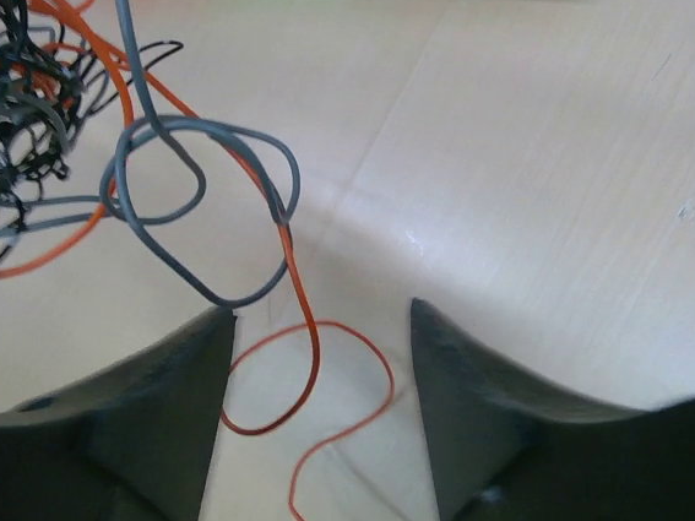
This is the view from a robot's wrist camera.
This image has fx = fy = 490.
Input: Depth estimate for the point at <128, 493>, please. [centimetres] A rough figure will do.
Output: Its depth is about 7 cm.
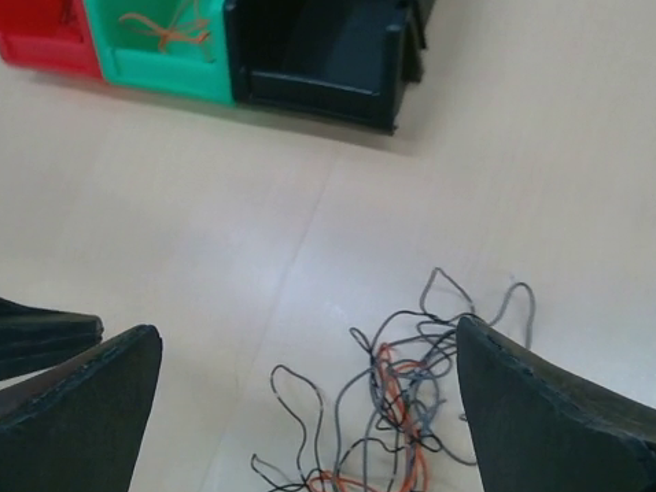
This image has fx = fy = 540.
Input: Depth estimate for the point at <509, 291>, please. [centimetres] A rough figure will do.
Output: Its depth is about 33 cm.
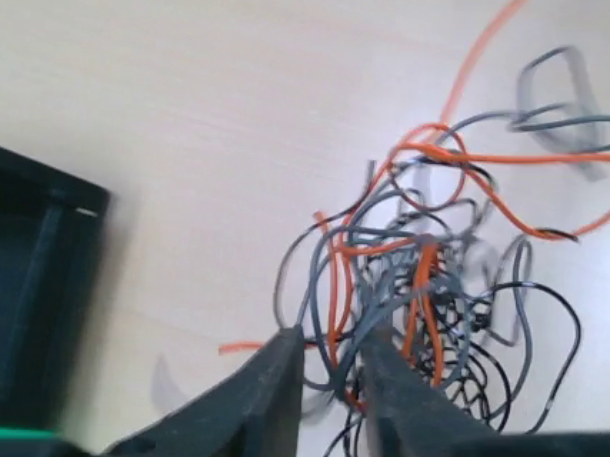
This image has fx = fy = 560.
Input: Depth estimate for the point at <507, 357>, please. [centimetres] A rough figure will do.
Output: Its depth is about 26 cm.
